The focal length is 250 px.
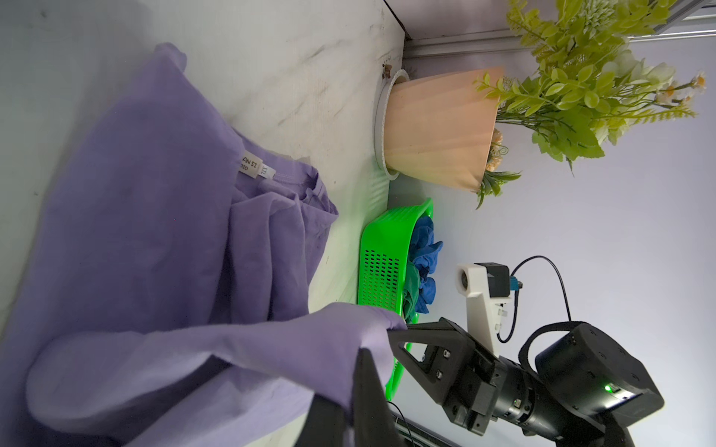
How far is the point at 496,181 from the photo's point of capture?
0.397 meters

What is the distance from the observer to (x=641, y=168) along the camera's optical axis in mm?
471

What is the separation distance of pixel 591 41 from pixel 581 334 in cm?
32.7

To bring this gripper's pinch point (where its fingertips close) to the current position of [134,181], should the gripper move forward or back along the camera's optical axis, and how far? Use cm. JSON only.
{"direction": "forward", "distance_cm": 3.5}

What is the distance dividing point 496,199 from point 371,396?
609 mm

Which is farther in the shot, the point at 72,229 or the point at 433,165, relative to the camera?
the point at 433,165

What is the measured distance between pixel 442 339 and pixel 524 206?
1.404 feet

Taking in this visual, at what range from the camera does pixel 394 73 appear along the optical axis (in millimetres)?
475

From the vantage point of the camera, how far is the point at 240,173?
0.198 m

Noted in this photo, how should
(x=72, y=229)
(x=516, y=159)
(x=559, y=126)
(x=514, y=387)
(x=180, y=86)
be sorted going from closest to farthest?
1. (x=72, y=229)
2. (x=180, y=86)
3. (x=514, y=387)
4. (x=559, y=126)
5. (x=516, y=159)

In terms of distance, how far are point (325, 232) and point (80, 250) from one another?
22.8 cm

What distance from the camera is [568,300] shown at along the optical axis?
21.60 inches

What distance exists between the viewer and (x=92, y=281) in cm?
12.2

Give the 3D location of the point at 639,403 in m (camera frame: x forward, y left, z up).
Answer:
(0.227, -0.259, -0.155)

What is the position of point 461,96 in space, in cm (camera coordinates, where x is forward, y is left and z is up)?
(37.5, -16.3, 17.3)

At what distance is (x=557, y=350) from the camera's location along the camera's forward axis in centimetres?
25.9

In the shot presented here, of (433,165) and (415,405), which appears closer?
(433,165)

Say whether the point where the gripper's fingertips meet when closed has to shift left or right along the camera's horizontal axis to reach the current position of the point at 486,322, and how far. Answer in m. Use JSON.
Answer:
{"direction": "right", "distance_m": 0.147}

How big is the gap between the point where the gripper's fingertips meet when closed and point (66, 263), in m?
0.137

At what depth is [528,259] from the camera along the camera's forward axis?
0.555 meters

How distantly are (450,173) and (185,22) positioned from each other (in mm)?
382

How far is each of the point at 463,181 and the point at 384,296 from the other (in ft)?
0.764

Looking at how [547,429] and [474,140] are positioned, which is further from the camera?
[474,140]

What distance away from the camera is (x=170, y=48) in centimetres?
14.3

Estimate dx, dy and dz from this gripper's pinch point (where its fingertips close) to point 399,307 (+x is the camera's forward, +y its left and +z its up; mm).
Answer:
(328, -78, -88)

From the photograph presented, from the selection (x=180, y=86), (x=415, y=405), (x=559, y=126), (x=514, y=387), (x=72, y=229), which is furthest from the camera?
(x=415, y=405)

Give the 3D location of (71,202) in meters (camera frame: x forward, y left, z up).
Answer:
(0.115, 0.129, 0.008)
